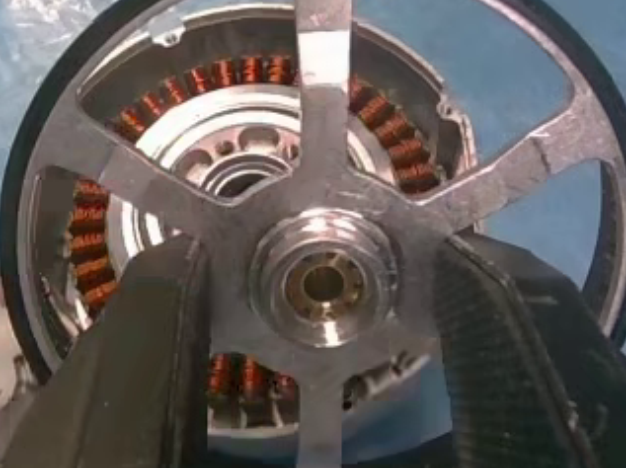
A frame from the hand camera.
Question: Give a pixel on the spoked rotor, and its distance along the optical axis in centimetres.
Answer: (x=320, y=281), 9.9 cm

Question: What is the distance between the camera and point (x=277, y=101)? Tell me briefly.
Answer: Somewhere near 16.1 cm.

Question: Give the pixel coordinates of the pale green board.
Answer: I don't see the pale green board anywhere in the frame.

